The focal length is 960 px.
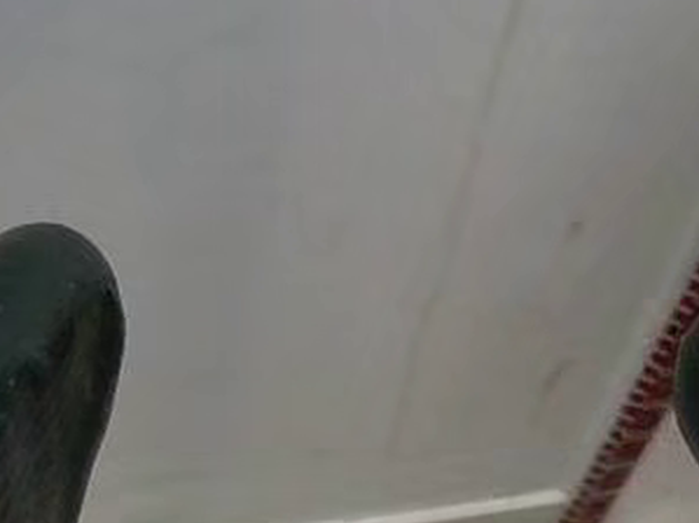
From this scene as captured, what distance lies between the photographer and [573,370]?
3.358 ft

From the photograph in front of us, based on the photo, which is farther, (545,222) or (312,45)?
(545,222)

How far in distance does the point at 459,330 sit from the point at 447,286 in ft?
0.197

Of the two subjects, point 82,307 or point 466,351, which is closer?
point 82,307

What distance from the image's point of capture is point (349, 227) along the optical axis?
80.9 centimetres

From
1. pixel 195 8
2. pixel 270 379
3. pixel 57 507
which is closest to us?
pixel 57 507

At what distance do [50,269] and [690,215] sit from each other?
94.1cm

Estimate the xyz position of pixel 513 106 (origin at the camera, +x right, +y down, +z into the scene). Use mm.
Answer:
(138, -131, 801)

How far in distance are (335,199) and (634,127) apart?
290 mm

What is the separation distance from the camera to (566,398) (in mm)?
1047

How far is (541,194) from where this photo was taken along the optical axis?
866 millimetres

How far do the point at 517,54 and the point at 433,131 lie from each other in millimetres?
92

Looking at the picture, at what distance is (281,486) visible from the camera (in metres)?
0.959

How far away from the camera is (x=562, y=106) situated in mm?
820

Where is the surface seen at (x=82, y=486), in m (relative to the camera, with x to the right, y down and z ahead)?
(-0.026, 0.022, 0.093)

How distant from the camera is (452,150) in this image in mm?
804

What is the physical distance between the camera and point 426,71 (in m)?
0.751

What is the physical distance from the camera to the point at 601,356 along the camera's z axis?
3.371 feet

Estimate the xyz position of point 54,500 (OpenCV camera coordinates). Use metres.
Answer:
(-0.025, 0.020, 0.081)

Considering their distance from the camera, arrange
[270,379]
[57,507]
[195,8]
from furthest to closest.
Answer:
[270,379] > [195,8] > [57,507]

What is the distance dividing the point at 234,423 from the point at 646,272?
0.443 metres

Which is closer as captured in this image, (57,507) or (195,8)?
(57,507)

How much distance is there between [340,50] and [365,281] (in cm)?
22.3
